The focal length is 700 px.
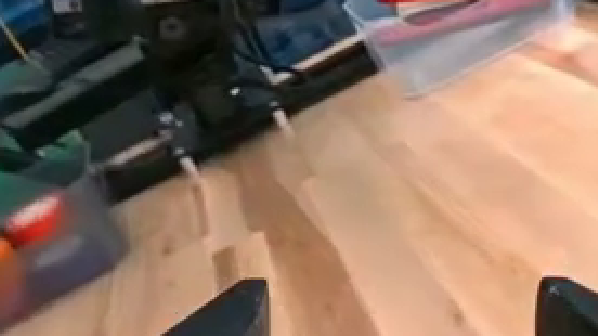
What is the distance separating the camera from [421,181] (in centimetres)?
49.7

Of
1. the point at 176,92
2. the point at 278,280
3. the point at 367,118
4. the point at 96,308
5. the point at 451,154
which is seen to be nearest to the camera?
the point at 278,280

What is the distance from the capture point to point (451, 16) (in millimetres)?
620

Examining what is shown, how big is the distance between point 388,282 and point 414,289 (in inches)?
0.84

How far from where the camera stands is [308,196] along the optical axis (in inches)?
21.86

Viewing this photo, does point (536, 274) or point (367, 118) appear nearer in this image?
point (536, 274)

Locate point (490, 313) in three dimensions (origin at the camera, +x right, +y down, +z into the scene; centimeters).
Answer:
(9.6, 7.3, 34.3)

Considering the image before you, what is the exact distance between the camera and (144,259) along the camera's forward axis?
594 millimetres

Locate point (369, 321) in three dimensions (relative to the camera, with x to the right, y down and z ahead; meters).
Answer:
(0.039, 0.085, 0.382)

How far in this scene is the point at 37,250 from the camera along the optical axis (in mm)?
594

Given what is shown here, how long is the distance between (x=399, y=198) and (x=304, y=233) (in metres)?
0.07

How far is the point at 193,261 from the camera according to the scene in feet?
1.80

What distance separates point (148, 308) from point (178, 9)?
23.4 centimetres

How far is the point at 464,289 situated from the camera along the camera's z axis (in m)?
0.37

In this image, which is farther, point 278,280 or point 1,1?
point 1,1

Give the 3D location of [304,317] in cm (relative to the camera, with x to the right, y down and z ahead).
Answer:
(0.4, 8.9, 41.5)

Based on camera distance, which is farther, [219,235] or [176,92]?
[176,92]

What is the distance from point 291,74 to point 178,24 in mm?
264

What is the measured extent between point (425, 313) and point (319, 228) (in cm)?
14.8

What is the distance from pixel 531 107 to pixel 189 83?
0.36 meters

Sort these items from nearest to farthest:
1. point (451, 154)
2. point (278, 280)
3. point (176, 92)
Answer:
point (278, 280)
point (451, 154)
point (176, 92)

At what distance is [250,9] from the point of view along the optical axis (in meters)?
0.58

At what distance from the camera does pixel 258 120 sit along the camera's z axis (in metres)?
0.74
